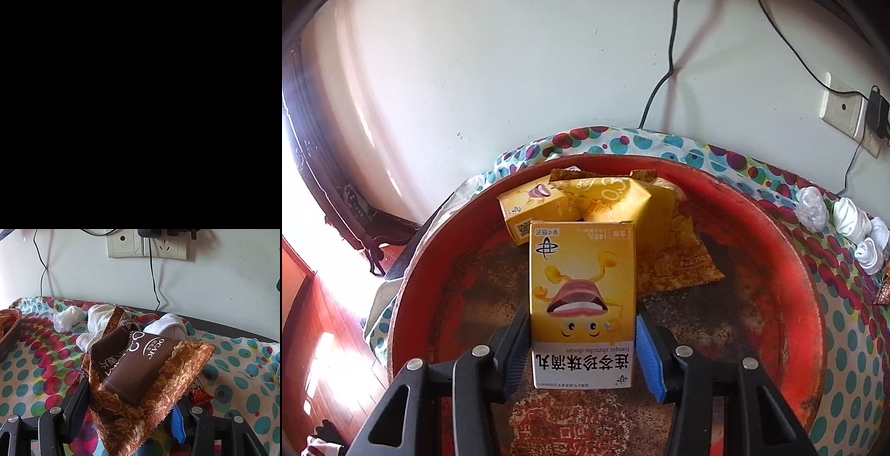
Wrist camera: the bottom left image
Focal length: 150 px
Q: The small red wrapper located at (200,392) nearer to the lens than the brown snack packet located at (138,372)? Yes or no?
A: No
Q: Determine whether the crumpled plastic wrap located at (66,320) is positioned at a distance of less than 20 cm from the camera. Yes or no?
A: No
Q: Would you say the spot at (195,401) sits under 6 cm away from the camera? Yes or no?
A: No
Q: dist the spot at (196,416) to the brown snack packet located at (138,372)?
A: 4.8 cm
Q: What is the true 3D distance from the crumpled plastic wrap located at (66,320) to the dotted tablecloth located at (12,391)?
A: 16.9 cm
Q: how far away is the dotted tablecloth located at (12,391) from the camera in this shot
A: 15.6 cm
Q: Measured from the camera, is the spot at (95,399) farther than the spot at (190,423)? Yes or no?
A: Yes
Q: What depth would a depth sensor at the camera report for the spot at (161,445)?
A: 11.7 cm
